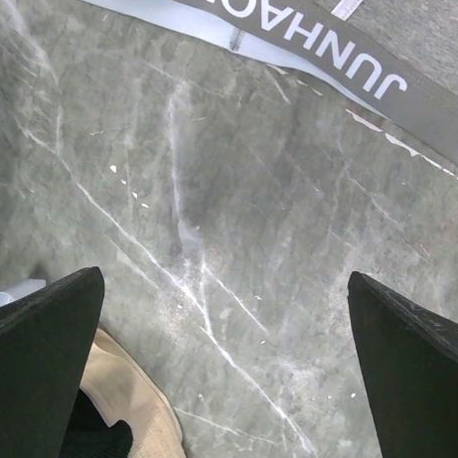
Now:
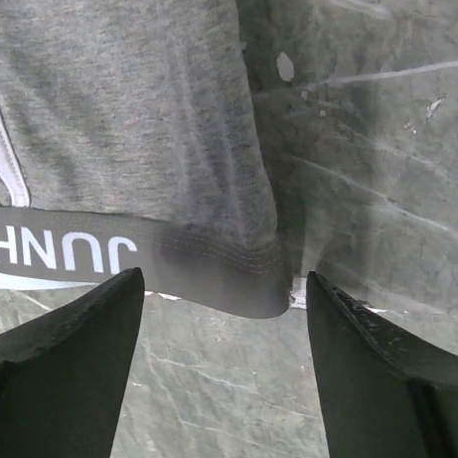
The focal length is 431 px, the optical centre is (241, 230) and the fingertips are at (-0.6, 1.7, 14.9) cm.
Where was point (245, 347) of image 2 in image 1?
[417, 196]
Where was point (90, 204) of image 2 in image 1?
[392, 46]
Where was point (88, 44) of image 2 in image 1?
out of view
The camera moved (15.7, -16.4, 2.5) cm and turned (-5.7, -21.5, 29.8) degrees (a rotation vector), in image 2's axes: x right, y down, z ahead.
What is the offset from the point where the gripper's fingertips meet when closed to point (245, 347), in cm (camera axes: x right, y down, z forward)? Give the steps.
In image 1: (417, 196)
Lens distortion: small
With the camera's turn undone = (417, 196) rotated by (5.7, 21.5, -29.8) degrees = (582, -18)
Parallax in y = -18 − 347 = -365 px
Pixels from centre = -18 − 230 = -248 px
Depth = (focal length × move down − pixels from centre × move ahead) / parallax = (431 × (-16.4) − (-248) × 2.5) / (-365) = (-7068.4 − (-620)) / (-365) = -6448.4 / (-365) = 17.7 cm
Right of the camera = (x − centre x) × depth / focal length = (245 − 241) × 17.7 / 431 = 0.2 cm
Down from the camera = (y − centre y) × depth / focal length = (347 − 230) × 17.7 / 431 = 4.8 cm
Offset = (right, down, depth) − fingertips = (0.2, 4.8, 17.7) − (-0.6, 1.7, 14.9) = (0.8, 3.1, 2.8) cm
Between the fingers? no
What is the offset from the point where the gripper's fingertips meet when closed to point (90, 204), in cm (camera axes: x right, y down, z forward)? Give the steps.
In image 1: (392, 46)
Lens distortion: small
With the camera's turn undone = (392, 46) rotated by (5.7, 21.5, -29.8) degrees = (452, -159)
Parallax in y = -159 − 204 = -363 px
Pixels from centre = -159 − 230 = -389 px
Depth = (focal length × move down − pixels from centre × move ahead) / parallax = (431 × (-16.4) − (-389) × 2.5) / (-363) = (-7068.4 − (-972.5)) / (-363) = -6095.9 / (-363) = 16.8 cm
Right of the camera = (x − centre x) × depth / focal length = (90 − 241) × 16.8 / 431 = -5.9 cm
Down from the camera = (y − centre y) × depth / focal length = (204 − 230) × 16.8 / 431 = -1.0 cm
Offset = (right, down, depth) − fingertips = (-5.9, -1.0, 16.8) − (-0.6, 1.7, 14.9) = (-5.3, -2.7, 1.9) cm
Between the fingers? no
